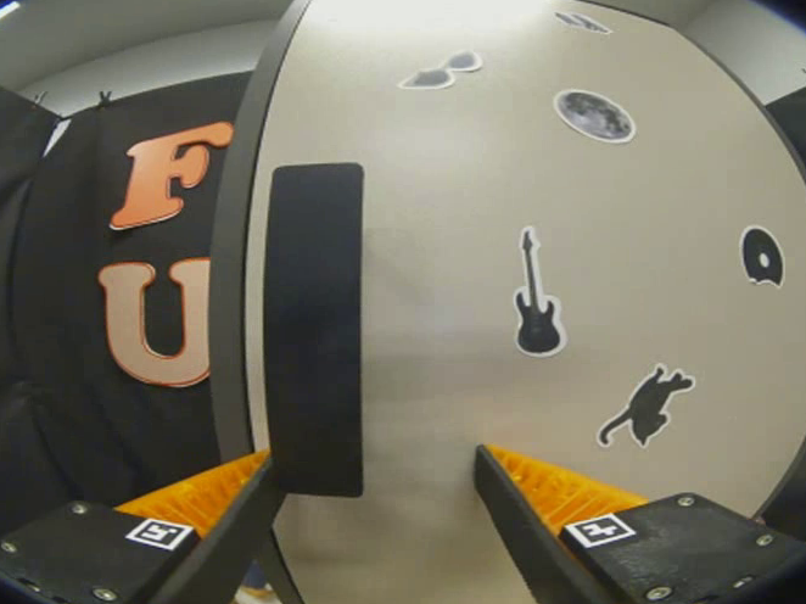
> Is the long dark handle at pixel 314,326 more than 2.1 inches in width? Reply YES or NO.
NO.
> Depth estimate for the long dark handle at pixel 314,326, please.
11.9 centimeters.
